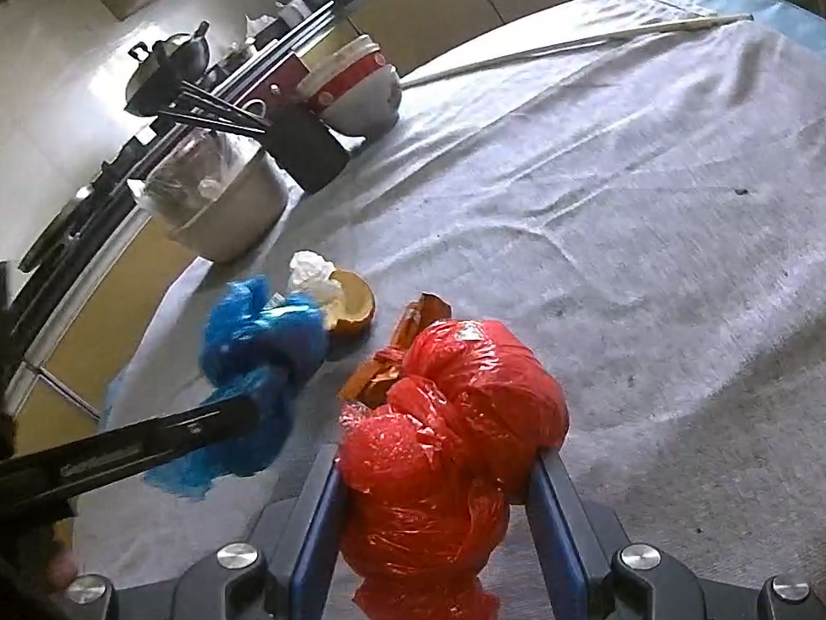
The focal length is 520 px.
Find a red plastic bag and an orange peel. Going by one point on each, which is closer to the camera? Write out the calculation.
Red plastic bag: pixel (448, 425), depth ≈ 11.5 cm
Orange peel: pixel (351, 303), depth ≈ 34.6 cm
Compare the depths: 11.5 < 34.6
Closer to the camera: red plastic bag
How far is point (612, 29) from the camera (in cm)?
45.7
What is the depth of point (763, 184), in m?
0.221
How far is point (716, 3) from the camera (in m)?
0.377
